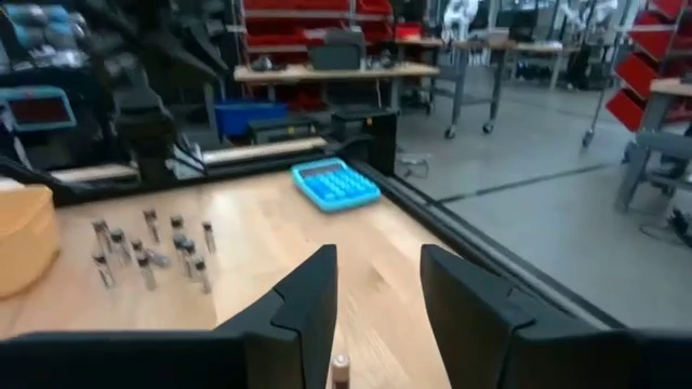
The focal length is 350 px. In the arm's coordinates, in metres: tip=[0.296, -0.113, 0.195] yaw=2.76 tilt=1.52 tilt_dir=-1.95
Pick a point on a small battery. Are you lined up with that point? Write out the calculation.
Small battery: at (149, 212)
Spot straight below the gripper: below the image
Gap right in the image ≈ -0.273 m
Gap up in the image ≈ 0.321 m
Image right, in the arm's axes = (cos(yaw), sin(yaw)) = (cos(2.76), sin(2.76)) = (-0.928, 0.372)
Image up, in the arm's axes = (-sin(yaw), cos(yaw)) = (-0.372, -0.928)
Move = gap right · image right + gap up · image up = -0.273 · (-0.928, 0.372) + 0.321 · (-0.372, -0.928) = (0.134, -0.399) m
Target = tip + move = (0.296, -0.113) + (0.134, -0.399) = (0.430, -0.512) m
Length of the move = √(0.134² + (-0.399)²) = 0.421 m
Lined up (within 0.02 m)? 0.421 ≥ 0.02, so no
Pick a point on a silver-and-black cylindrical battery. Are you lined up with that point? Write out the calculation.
Silver-and-black cylindrical battery: at (208, 226)
Spot straight below the gripper: below the image
Gap right in the image ≈ -0.189 m
Gap up in the image ≈ 0.298 m
Image right, in the arm's axes = (cos(yaw), sin(yaw)) = (cos(2.76), sin(2.76)) = (-0.928, 0.372)
Image up, in the arm's axes = (-sin(yaw), cos(yaw)) = (-0.372, -0.928)
Move = gap right · image right + gap up · image up = -0.189 · (-0.928, 0.372) + 0.298 · (-0.372, -0.928) = (0.065, -0.347) m
Target = tip + move = (0.296, -0.113) + (0.065, -0.347) = (0.361, -0.460) m
Length of the move = √(0.065² + (-0.347)²) = 0.353 m
Lined up (within 0.02 m)? 0.353 ≥ 0.02, so no
